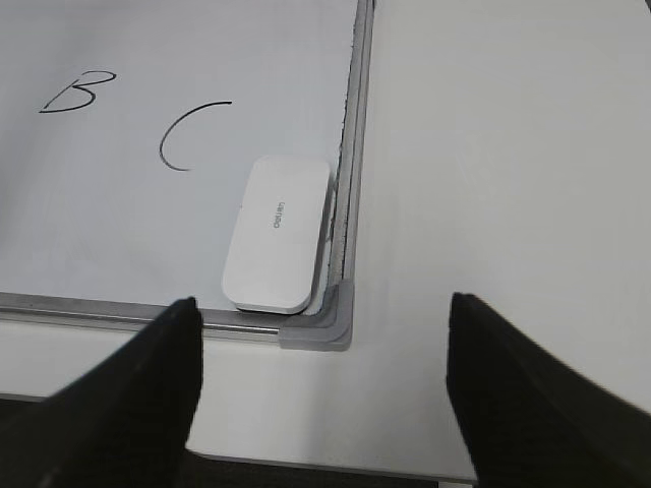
farther item, pixel [561, 464] vs pixel [346, 234]: Pixel [346, 234].
farther one between pixel [113, 54] and pixel [262, 238]: Pixel [113, 54].
range pixel [378, 198] to pixel [113, 54]: 33.3 cm.
pixel [378, 198] camera depth: 41.6 cm.
pixel [413, 292] camera range: 36.5 cm.
range pixel [262, 238] to pixel [413, 292]: 11.6 cm.
